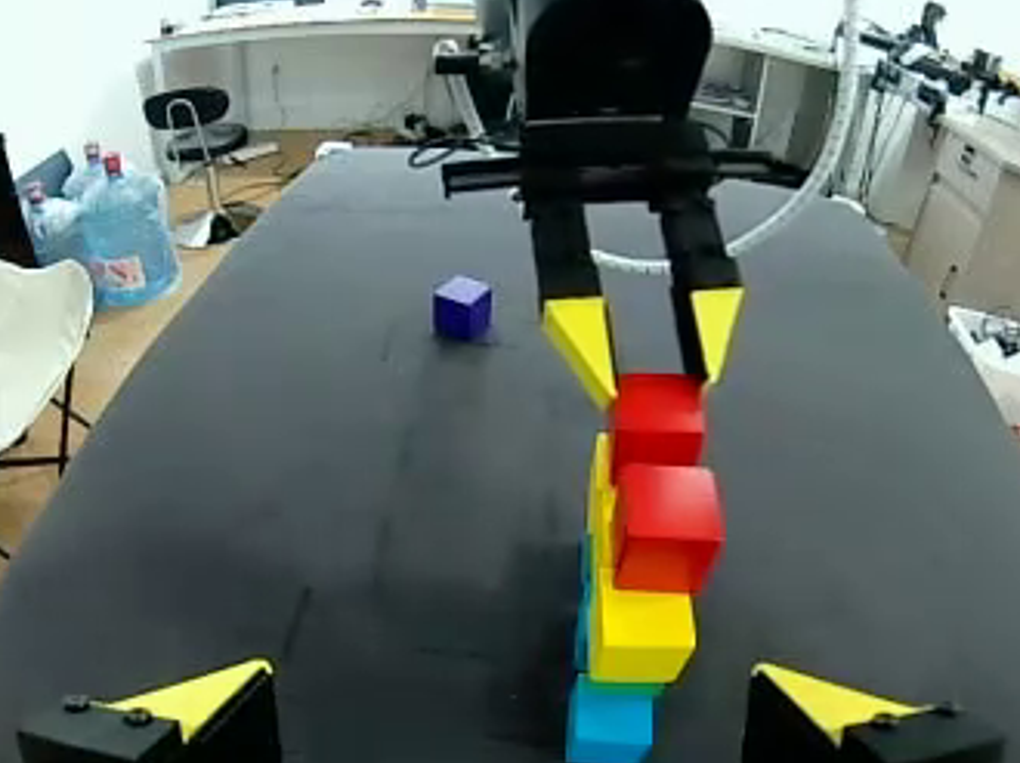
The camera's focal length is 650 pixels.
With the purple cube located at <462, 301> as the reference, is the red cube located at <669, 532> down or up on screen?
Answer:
Down
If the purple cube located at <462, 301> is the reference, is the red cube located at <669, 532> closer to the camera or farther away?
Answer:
Closer
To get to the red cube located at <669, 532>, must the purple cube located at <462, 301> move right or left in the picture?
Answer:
Right
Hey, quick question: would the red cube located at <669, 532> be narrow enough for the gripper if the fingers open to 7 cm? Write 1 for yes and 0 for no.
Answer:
1
